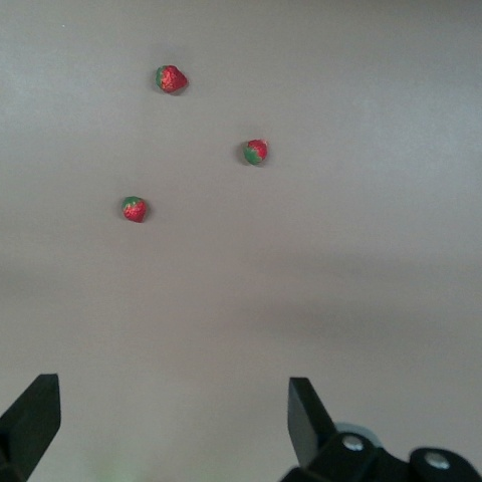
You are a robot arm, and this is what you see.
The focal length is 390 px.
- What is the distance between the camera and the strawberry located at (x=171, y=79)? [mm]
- Close to 492 millimetres.
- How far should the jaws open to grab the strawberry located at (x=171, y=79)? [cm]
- 3.4 centimetres
